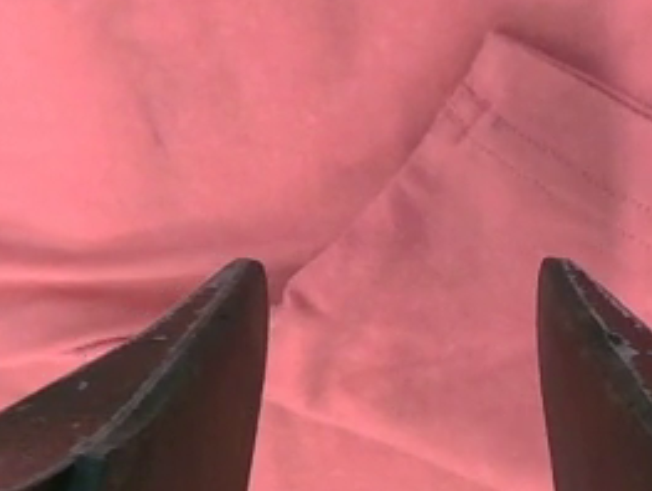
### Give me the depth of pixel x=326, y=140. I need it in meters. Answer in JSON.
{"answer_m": 0.208}

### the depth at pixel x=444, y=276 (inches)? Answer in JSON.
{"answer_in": 8.0}

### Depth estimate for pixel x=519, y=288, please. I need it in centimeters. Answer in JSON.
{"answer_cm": 19.9}

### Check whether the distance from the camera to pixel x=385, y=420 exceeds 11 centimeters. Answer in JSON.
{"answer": true}

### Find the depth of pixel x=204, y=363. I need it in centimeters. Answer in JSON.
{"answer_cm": 10.8}

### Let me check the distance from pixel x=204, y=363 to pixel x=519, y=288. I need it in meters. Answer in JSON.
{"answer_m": 0.106}

